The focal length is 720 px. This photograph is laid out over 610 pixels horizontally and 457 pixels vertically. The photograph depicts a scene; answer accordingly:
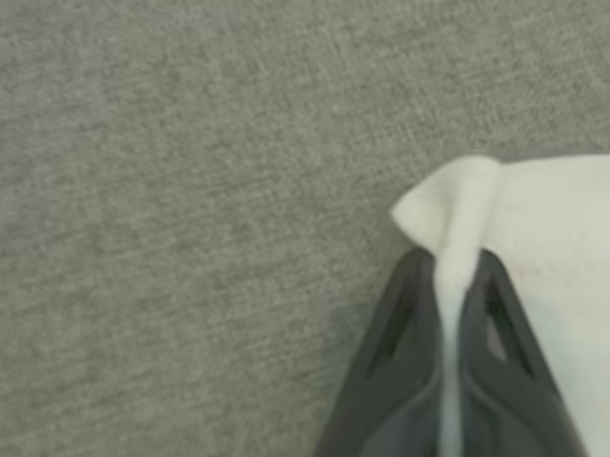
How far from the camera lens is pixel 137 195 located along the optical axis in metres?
0.108

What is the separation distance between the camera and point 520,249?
0.099 meters

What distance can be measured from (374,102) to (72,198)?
0.046 meters

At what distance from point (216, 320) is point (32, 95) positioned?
1.79 inches

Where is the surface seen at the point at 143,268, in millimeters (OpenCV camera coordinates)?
(-22, 6, 104)

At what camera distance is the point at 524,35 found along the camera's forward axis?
0.367 feet

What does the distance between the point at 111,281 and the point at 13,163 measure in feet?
0.078

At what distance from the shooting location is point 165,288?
103 mm

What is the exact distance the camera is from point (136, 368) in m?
0.100

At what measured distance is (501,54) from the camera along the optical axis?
4.38 inches

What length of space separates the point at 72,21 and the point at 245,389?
6.5 centimetres

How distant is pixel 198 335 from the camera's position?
0.330ft

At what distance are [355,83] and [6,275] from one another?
5.7 centimetres

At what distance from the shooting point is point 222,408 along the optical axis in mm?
97

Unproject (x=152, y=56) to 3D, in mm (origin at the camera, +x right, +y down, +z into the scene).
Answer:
(-23, -26, 116)

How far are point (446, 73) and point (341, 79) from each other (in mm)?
16

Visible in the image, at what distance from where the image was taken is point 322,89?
0.111m

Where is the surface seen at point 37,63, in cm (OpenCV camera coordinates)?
(-4.0, -2.5, 11.7)
